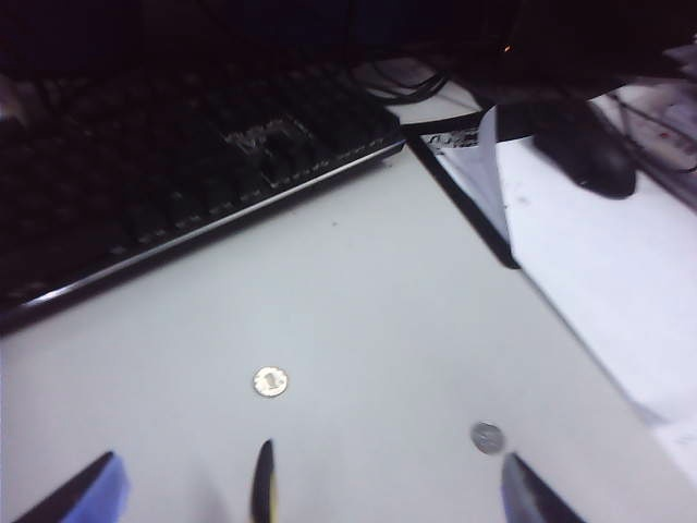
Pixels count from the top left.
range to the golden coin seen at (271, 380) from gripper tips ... 18cm
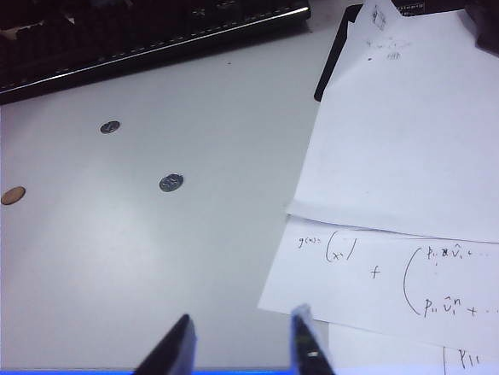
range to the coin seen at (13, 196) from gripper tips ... 32cm
